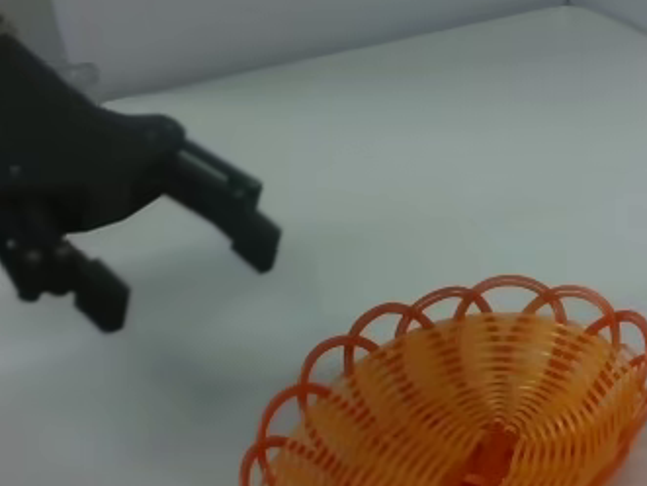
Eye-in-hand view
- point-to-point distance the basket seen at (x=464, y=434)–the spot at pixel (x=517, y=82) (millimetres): 407
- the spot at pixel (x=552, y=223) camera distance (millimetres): 620
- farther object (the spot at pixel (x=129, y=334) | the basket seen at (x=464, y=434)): spot at pixel (x=129, y=334)
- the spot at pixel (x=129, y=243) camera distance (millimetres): 664
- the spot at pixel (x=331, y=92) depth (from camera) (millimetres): 848
